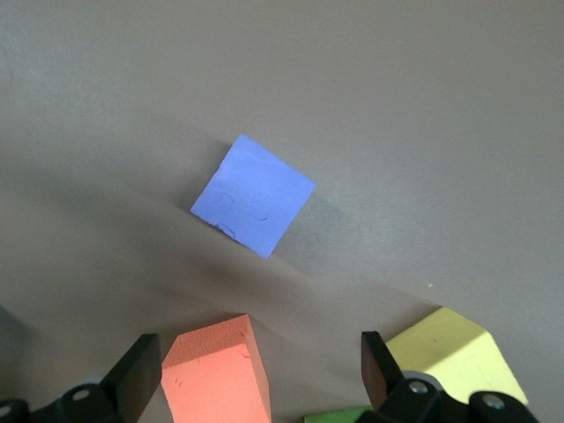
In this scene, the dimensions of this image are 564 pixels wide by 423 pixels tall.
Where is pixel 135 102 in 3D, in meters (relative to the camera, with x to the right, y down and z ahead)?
(-0.116, -0.086, 0.264)

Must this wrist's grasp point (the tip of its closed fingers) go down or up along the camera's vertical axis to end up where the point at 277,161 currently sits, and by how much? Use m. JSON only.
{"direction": "up", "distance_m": 0.092}

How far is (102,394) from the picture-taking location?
10.3cm

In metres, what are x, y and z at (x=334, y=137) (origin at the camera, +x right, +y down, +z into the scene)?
(0.041, -0.062, 0.276)

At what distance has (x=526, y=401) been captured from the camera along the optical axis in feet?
0.759

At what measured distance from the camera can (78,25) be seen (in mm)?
260

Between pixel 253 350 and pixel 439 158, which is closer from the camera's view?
pixel 253 350

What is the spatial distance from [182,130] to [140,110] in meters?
0.036

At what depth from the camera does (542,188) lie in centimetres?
29.0

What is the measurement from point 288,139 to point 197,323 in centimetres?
16.4

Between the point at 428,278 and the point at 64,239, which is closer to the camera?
the point at 64,239

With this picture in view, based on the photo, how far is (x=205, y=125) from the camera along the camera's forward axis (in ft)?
0.882

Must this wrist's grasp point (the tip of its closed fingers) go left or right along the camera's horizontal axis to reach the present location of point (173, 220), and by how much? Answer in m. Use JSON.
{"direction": "left", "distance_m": 0.076}

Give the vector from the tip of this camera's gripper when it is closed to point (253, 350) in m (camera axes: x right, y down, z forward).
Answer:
(-0.011, 0.040, 0.084)

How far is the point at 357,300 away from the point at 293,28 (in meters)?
0.226

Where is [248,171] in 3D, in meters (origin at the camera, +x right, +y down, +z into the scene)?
(-0.022, -0.026, 0.216)

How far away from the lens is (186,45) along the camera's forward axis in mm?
266

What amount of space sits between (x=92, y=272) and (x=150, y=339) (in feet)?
0.514

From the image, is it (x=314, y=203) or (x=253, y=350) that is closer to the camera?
(x=253, y=350)

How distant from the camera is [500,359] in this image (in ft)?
0.752

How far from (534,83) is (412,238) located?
0.169 meters

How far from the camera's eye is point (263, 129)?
27.2cm

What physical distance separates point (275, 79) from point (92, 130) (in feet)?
0.485

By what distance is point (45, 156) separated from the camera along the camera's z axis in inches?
10.23

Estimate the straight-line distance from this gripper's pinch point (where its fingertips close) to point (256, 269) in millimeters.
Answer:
112
